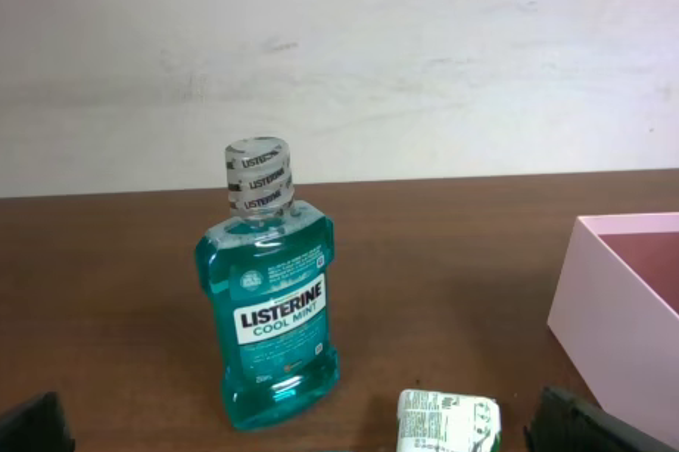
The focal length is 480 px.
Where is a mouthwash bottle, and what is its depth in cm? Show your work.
Pixel: (264, 253)
Edge pixels: (202, 287), (326, 278)
Apparent size = √((326 - 202)² + (287 - 278)²) = 124 px
True size ≈ 6.7 cm
Depth = focal length × true size / apparent size = 480 × 6.7 / 124 = 25.9 cm
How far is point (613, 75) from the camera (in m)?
0.552
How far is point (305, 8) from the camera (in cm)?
52.0
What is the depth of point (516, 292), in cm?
40.3
